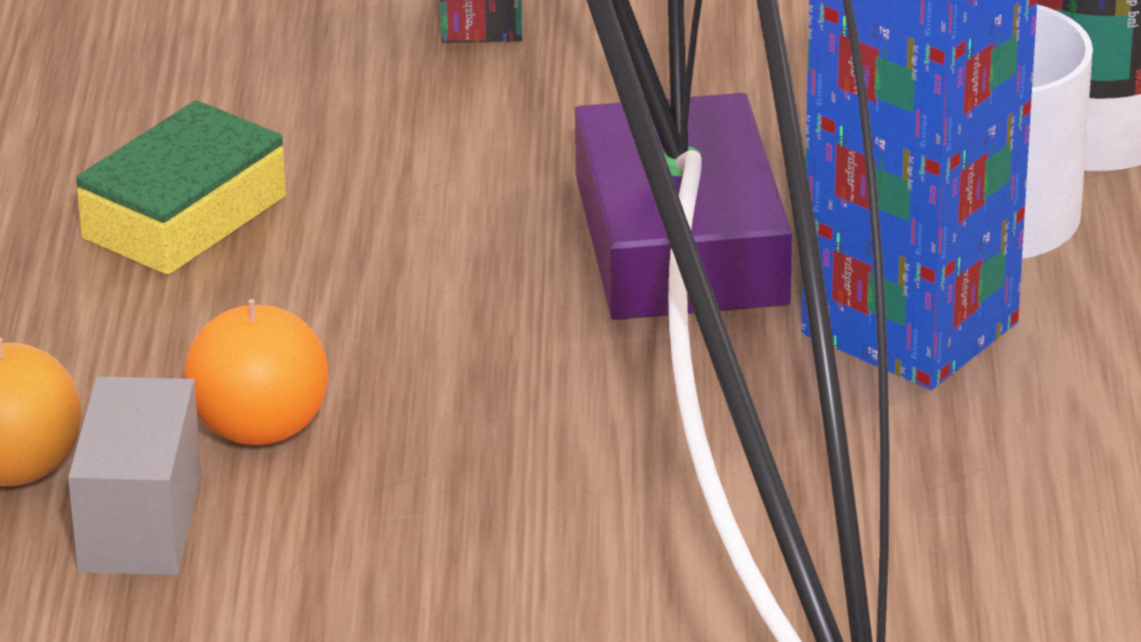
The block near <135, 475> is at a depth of 166 centimeters.
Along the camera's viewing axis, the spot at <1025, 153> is 177 centimeters out.
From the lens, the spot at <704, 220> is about 182 centimeters away.
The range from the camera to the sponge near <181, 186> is 187 centimeters.
